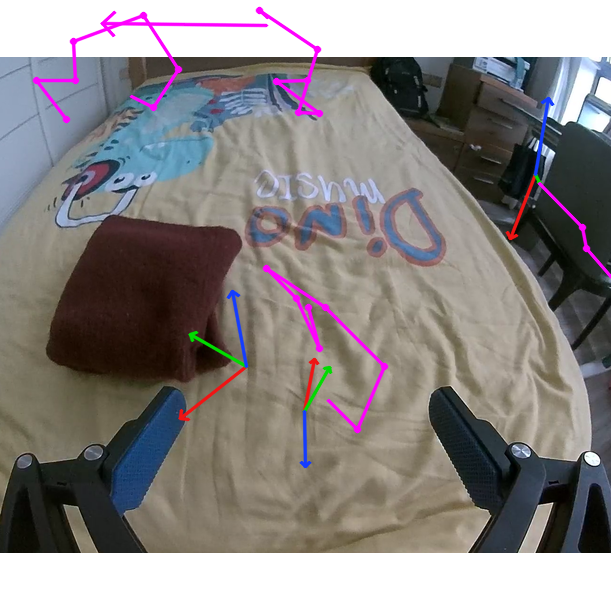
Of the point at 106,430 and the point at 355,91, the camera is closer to the point at 106,430.
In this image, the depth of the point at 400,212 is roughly 546 mm.
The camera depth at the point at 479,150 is 1388 mm.
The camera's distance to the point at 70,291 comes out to 293 mm.
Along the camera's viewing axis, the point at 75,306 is 281 mm out.
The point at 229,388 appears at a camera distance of 320 mm.
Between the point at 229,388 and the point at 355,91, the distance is 1413 mm.
